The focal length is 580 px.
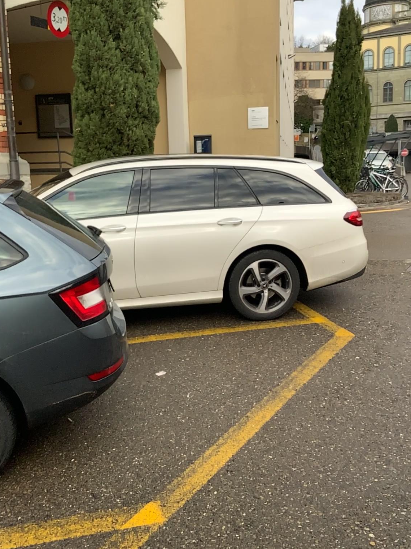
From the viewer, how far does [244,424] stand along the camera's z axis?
334 centimetres

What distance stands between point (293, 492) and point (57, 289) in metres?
1.44

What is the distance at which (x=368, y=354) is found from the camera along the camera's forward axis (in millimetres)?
4298

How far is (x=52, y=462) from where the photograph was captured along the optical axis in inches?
117

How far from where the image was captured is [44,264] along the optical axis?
2.77m

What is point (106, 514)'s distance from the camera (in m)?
2.55

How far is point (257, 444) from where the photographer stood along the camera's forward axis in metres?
3.12

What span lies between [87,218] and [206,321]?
134 cm

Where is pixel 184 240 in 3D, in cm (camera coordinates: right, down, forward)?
(-18, -29, 489)

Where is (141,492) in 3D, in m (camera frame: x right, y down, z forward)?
(-0.29, 1.00, 2.71)

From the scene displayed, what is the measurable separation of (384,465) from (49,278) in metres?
1.87

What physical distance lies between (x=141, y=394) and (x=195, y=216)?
1.79 m

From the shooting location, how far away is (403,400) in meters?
3.56

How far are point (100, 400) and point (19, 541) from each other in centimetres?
129

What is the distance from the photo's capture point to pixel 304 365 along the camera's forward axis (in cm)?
414

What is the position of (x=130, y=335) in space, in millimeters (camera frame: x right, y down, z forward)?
(-613, 498, 4765)

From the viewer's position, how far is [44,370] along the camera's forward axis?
9.01ft
